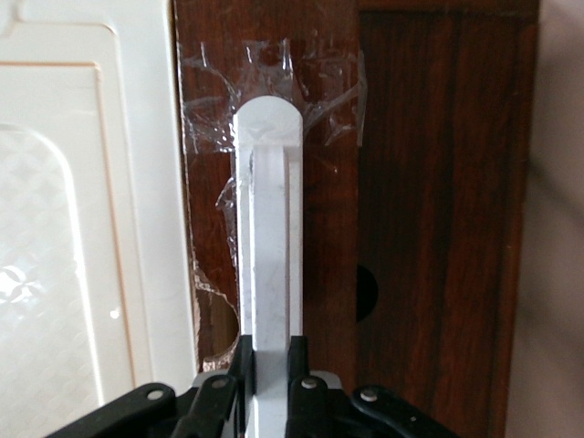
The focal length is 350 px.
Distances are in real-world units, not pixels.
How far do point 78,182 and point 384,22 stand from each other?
19.2 centimetres

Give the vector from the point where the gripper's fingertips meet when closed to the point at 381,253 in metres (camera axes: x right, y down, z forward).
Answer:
(0.066, -0.034, 0.056)

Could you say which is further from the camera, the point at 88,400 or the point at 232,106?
the point at 88,400

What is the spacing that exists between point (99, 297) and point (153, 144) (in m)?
0.098

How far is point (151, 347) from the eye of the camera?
0.222m

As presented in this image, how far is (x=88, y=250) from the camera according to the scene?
0.674 feet

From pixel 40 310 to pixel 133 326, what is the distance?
0.180 feet

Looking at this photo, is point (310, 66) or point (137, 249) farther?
point (137, 249)

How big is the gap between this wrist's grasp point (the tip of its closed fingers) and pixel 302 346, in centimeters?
2.2

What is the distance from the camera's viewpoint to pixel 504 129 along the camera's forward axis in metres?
0.211

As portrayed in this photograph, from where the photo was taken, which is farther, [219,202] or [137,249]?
[137,249]

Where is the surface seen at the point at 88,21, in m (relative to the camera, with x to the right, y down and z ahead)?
(-0.106, -0.105, 0.182)

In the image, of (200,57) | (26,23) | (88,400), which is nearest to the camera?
(200,57)

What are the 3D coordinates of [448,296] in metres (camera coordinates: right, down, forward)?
(0.099, 0.046, 0.227)

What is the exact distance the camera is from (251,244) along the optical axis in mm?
126

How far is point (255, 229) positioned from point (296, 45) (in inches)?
3.16

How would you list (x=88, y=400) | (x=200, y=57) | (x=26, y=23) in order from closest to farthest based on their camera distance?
(x=200, y=57) → (x=26, y=23) → (x=88, y=400)

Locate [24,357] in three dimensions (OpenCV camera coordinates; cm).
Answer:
(-16.7, 8.2, 21.7)

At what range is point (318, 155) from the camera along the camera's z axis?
15.4cm

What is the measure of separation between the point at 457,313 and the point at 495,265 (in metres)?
0.039

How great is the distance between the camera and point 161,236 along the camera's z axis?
0.207m

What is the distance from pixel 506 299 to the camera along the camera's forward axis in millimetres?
230

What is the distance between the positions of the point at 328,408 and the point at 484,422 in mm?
208

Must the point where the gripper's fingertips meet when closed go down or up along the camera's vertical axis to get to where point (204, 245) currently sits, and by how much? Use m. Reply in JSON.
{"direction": "up", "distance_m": 0.042}

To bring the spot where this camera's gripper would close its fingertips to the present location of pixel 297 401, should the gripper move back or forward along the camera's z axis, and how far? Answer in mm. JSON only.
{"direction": "back", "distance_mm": 61}

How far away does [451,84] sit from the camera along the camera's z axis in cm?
20.4

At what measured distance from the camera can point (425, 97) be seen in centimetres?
20.4
